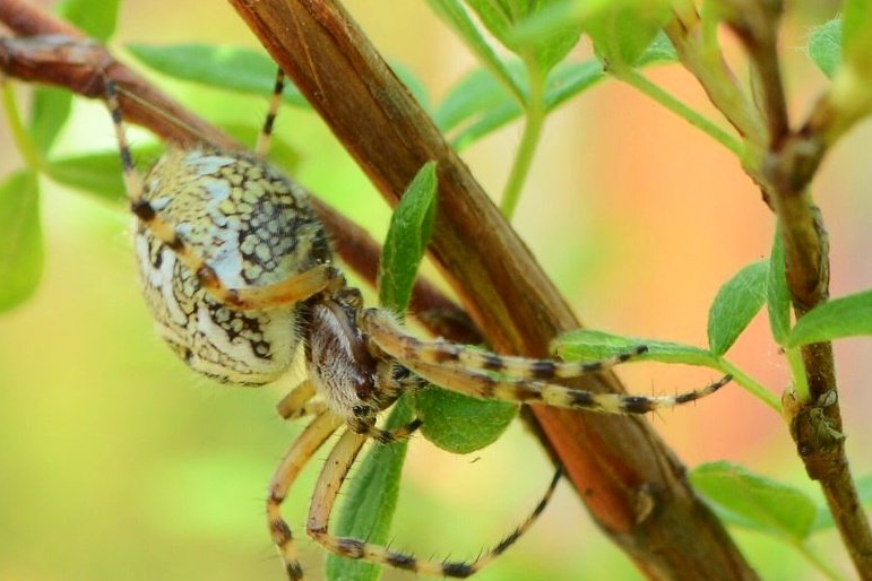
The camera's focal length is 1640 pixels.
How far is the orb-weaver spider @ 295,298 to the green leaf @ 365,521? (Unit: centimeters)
1.9 cm.
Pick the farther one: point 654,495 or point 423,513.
Point 423,513.
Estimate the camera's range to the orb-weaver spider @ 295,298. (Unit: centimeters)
8.1 cm.
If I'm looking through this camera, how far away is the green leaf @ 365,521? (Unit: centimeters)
6.5 cm.
